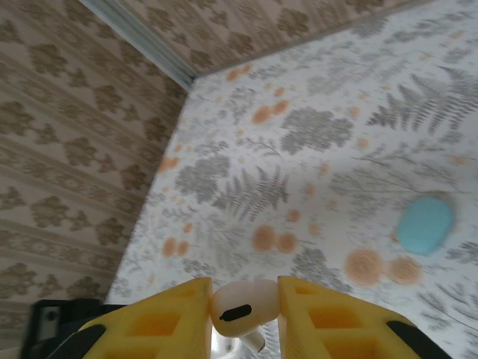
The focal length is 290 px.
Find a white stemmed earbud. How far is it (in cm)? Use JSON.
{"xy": [243, 306], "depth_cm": 8.3}
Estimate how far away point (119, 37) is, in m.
0.703
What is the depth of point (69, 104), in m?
0.626
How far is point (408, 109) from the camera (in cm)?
37.4
